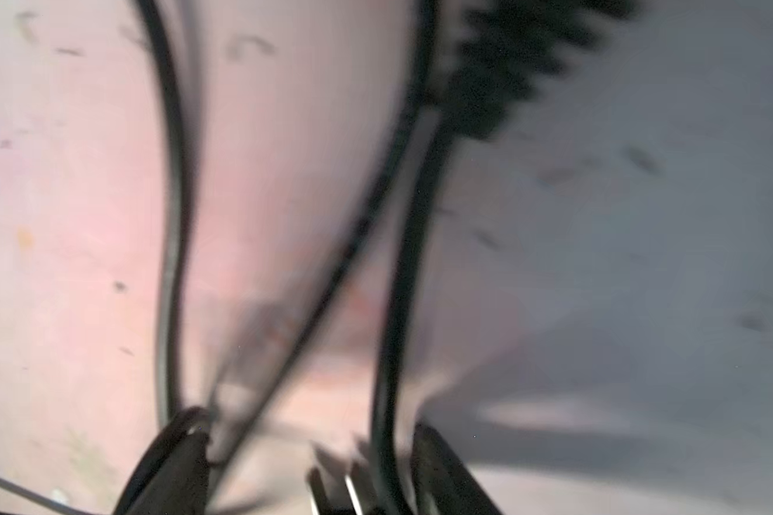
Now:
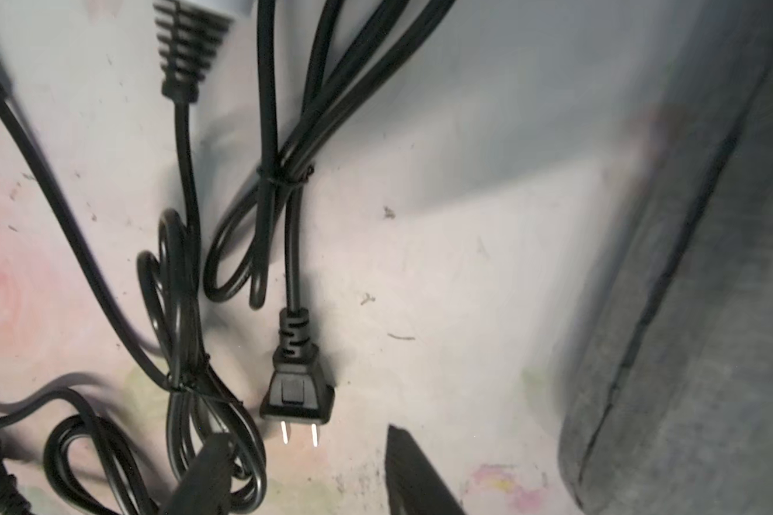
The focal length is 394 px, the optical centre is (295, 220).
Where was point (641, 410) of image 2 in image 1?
out of view
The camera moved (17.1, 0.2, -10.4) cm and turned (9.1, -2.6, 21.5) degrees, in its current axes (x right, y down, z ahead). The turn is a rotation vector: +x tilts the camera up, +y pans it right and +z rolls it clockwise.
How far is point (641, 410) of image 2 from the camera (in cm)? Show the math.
In image 1: out of view, so can't triangulate
Depth by eye ≈ 10.3 cm
